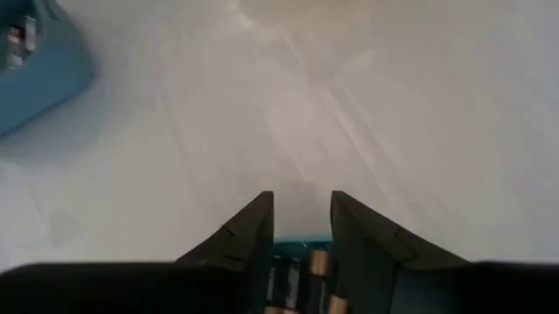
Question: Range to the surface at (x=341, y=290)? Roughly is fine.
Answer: Approximately 19 centimetres

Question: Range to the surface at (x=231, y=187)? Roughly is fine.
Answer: Approximately 22 centimetres

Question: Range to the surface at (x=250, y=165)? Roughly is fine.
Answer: Approximately 22 centimetres

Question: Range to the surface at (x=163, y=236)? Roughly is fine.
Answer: Approximately 22 centimetres

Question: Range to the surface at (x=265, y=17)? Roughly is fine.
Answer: Approximately 24 centimetres

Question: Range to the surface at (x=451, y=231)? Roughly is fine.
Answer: Approximately 21 centimetres

